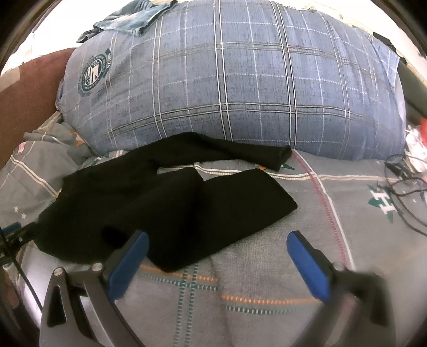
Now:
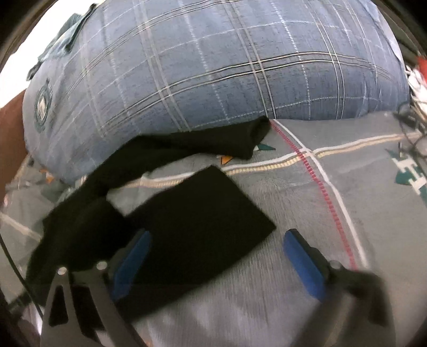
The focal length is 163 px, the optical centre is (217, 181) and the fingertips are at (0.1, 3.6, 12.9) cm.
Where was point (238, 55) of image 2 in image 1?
[282, 97]
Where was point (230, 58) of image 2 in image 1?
[276, 97]
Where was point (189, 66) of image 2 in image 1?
[247, 93]
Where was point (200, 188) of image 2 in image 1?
[250, 179]
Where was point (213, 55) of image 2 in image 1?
[266, 91]
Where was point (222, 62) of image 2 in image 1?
[270, 99]
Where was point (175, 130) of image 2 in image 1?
[221, 137]
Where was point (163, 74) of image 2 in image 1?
[226, 92]
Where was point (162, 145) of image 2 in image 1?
[209, 146]
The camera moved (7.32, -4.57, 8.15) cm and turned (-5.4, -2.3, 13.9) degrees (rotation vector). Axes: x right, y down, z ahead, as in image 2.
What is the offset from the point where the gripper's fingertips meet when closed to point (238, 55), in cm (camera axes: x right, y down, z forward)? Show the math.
Same point in image 1: (282, 97)
Lens distortion: too large to triangulate
Depth ≈ 20.7 cm
Right of the camera ≈ 3.5 cm
Down from the camera ≈ -20.8 cm
Offset = (right, down, depth) − fingertips = (3.5, -20.8, 20.7) − (0.1, 3.6, 12.9) = (3.4, -24.4, 7.8) cm
Would the fingertips close on that exact spot? no
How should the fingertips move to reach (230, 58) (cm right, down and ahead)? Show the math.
Same point in image 1: (276, 97)
Lens distortion: too large to triangulate
Depth ≈ 21.1 cm
Right of the camera ≈ 2.2 cm
Down from the camera ≈ -20.2 cm
Offset = (right, down, depth) − fingertips = (2.2, -20.2, 21.1) − (0.1, 3.6, 12.9) = (2.1, -23.8, 8.2) cm
Would the fingertips close on that exact spot? no
